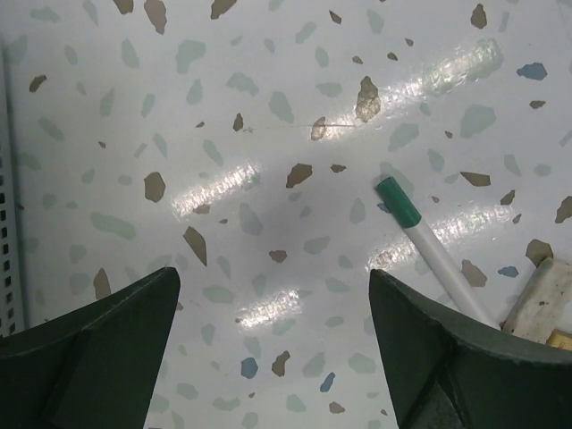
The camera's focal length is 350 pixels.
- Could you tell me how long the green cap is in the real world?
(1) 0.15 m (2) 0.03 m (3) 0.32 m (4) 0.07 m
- 2
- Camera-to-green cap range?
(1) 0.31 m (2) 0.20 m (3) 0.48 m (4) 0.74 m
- 2
